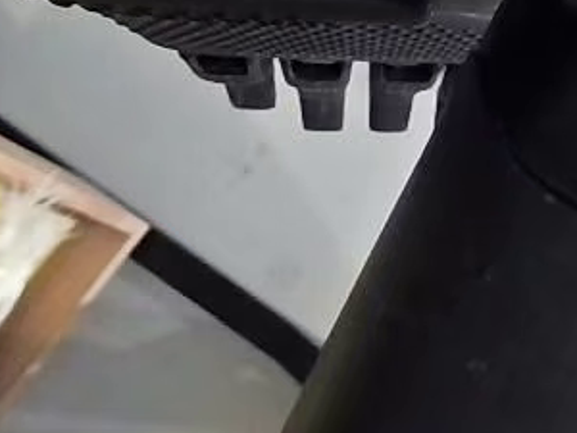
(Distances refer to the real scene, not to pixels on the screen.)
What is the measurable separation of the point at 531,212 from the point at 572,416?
1.8 centimetres

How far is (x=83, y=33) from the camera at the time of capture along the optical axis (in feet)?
2.377

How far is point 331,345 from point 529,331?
0.075 ft

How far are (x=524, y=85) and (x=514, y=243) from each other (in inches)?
0.56

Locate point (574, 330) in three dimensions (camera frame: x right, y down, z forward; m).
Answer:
(0.024, 0.010, 0.046)

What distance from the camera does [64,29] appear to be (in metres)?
0.726

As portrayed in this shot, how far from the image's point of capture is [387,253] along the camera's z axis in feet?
0.196

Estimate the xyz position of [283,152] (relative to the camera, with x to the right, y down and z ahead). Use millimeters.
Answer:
(-4, -76, 703)

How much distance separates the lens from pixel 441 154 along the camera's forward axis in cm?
5.6

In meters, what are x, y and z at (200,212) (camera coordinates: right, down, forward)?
(-0.098, -0.005, 0.703)

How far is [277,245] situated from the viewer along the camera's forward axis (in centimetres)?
69.6

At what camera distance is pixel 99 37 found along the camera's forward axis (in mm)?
723

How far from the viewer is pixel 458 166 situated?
53 mm

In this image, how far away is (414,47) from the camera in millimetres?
81

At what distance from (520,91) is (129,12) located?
1.83 inches

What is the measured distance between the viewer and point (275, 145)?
2.309 feet
